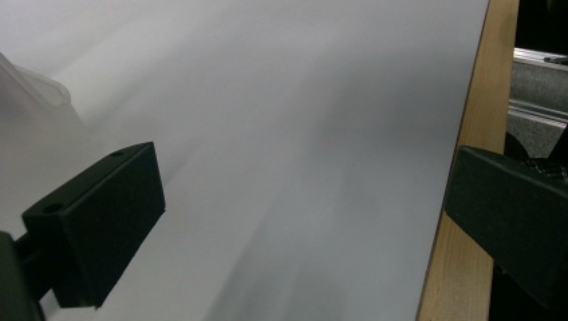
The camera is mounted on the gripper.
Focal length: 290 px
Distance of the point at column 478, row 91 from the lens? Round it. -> about 23cm
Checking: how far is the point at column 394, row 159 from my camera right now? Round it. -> about 18cm
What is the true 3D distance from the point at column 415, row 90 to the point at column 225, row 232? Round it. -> about 17cm
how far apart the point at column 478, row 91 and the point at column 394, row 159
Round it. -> about 12cm
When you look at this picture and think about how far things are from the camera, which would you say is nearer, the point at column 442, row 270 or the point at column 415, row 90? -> the point at column 442, row 270
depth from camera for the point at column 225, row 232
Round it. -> about 15cm
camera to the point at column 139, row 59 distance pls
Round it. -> about 25cm
